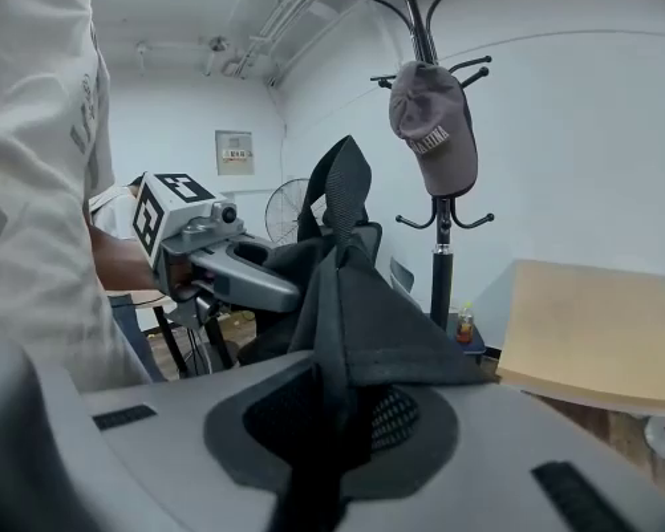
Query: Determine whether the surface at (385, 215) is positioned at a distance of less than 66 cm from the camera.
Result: nope
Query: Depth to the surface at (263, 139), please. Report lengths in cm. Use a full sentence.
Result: The z-distance from the camera to the surface at (263, 139) is 232.6 cm.
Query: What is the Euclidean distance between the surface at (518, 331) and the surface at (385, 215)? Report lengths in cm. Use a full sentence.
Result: The surface at (518, 331) and the surface at (385, 215) are 137.7 cm apart.
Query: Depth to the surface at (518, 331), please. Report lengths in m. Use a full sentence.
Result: In this image, the depth of the surface at (518, 331) is roughly 0.418 m.
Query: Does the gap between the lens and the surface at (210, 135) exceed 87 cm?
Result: yep
